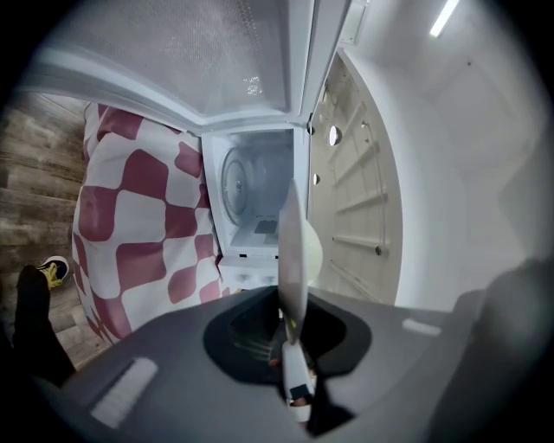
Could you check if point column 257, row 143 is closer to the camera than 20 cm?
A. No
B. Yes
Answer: A
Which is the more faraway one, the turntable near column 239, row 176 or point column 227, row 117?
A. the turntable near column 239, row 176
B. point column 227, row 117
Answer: A
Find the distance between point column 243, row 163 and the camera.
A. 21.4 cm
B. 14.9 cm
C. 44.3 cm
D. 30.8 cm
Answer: C
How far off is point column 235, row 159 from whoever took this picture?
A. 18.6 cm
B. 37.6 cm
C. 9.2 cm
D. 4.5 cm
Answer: B
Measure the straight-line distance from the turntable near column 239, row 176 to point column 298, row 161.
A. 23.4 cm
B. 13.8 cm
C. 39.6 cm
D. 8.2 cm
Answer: A
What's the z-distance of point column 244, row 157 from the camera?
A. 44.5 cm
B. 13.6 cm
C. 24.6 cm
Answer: A
